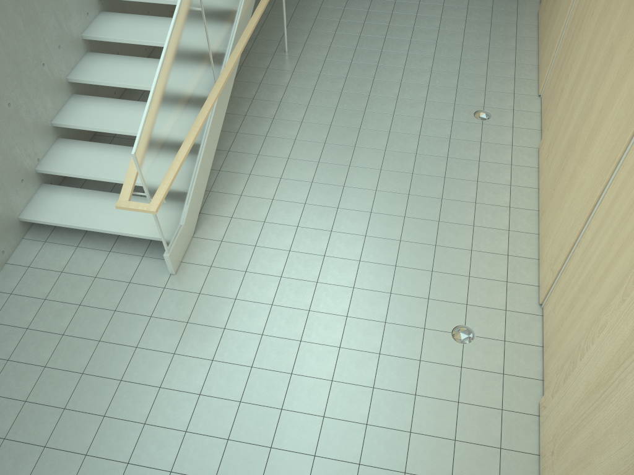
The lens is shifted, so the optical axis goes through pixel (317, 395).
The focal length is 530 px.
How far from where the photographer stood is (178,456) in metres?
3.77

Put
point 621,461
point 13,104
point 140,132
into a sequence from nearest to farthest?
point 621,461 → point 140,132 → point 13,104

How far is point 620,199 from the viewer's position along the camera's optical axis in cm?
315

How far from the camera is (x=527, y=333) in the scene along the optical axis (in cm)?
428

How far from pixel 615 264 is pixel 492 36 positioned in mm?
5217

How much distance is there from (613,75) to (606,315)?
184 centimetres

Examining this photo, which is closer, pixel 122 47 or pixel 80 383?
pixel 80 383

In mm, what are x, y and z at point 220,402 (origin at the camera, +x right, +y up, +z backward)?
(-735, -57, -3991)

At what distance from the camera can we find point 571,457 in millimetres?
3128

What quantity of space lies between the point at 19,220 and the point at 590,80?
16.4 feet

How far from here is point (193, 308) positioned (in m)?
4.46

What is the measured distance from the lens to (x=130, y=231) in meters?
4.70

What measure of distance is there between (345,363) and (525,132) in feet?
11.7

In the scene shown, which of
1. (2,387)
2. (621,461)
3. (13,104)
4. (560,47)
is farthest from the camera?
(560,47)

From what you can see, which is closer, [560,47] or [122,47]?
[560,47]

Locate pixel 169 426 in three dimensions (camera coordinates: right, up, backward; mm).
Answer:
(-1093, -235, -3894)

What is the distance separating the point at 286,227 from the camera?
494cm

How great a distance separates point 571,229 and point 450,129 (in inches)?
96.7

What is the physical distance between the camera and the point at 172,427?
389 cm

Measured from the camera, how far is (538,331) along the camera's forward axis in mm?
4282

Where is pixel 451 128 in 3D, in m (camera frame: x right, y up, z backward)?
(1.45, 2.87, -5.67)

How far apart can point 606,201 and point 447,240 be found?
1.60 metres

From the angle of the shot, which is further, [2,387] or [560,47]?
[560,47]
